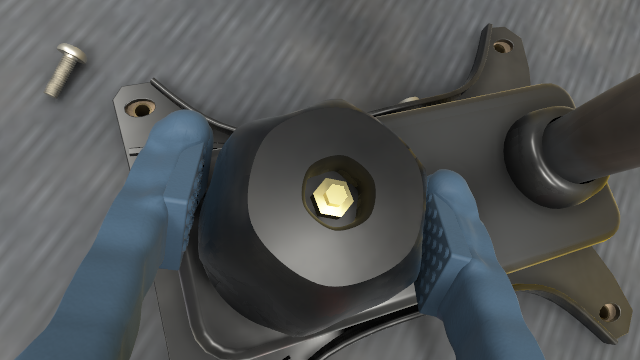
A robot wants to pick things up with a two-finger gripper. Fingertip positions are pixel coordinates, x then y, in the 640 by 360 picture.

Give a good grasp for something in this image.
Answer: [[30, 51], [97, 94]]

